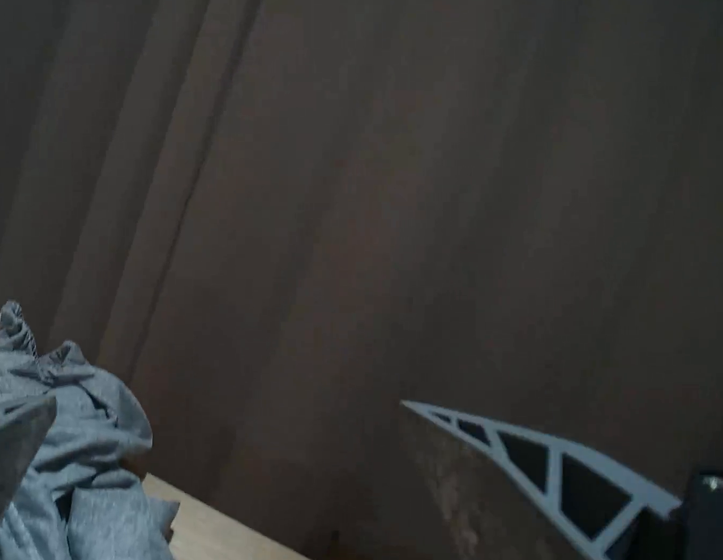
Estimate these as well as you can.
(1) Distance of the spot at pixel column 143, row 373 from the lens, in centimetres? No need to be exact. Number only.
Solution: 84
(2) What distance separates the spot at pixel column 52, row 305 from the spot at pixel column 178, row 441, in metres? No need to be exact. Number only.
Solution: 0.35
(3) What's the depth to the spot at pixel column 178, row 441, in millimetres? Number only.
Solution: 859
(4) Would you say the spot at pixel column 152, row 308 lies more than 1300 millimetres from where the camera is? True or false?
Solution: false
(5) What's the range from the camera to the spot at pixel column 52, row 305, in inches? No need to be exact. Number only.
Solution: 34
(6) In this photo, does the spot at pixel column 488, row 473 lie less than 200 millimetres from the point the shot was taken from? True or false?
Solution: true
